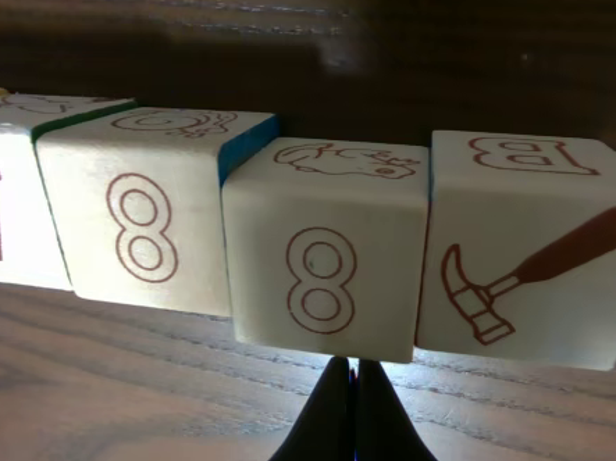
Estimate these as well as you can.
1. Guess how far point <294, 100> is from the lens. I need it in inches.
3.5in.
2. Is point <210, 302> or is point <413, 376> the farther one from the camera?
Point <413, 376>.
3. How far back from the lens is point <82, 115> (inches)?
3.2in.
4. Of point <374, 115> and point <249, 379>, which sits deeper in the scene?
Point <249, 379>.
5. Please report the distance between the lens and point <330, 239>. I need it in inches.
2.5in.
6. Please estimate how far point <249, 379> lies from point <330, 239>. I need it in inches.
2.9in.
